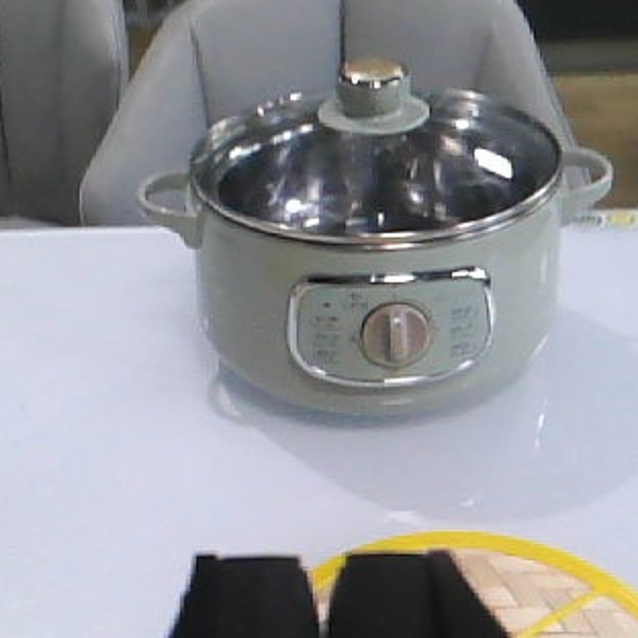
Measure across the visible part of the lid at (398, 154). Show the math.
Actual span ≈ 23.2 cm
Edge pixels: (200, 141), (560, 165)
Span in pixels = √((560 - 200)² + (165 - 141)²) = 361 px
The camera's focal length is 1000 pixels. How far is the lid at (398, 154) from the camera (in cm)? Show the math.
Distance = focal length · actual span / span in pixels = 1000 · 23.2 / 361 = 64.3 cm
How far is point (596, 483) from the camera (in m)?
0.594
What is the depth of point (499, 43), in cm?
93.3
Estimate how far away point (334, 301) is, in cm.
57.1
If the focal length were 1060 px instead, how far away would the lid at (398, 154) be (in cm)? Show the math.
Distance = focal length · actual span / span in pixels = 1060 · 23.2 / 361 = 68.1 cm
